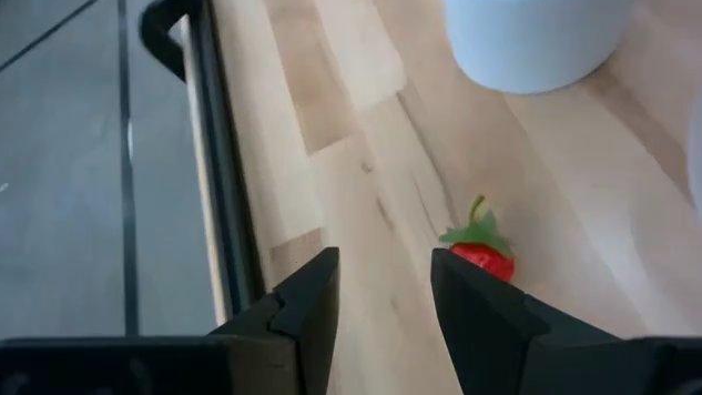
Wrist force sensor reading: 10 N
Could you check if the strawberry @ (481, 254) is closer to the camera than 30 cm? Write 1 for yes and 0 for no.
Answer:
1
Using depth, how far is the black frame rail @ (223, 186) from the strawberry @ (481, 254)? A rough figure will do.
Answer:
Best guess: 19 cm.
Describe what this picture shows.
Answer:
A black two-fingered gripper is above a light wooden surface with a red strawberry with green leaves and a white, rounded object on it, and a grey tiled area lies beyond the black edge on the left.
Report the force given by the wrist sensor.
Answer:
The wrist force sensor reads 10 N.
Checking: how far is point (593, 366) from my camera right now? A rough figure will do.
Answer:
The camera is 4 cm from point (593, 366).
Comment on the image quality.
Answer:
The image is evenly lit but somewhat soft and blurry.
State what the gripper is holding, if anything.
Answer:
The gripper isn't holding anything; its fingers are open.
which one is more distant the black frame rail @ (223, 186) or point (580, 216)
Answer:
Probably the black frame rail @ (223, 186).
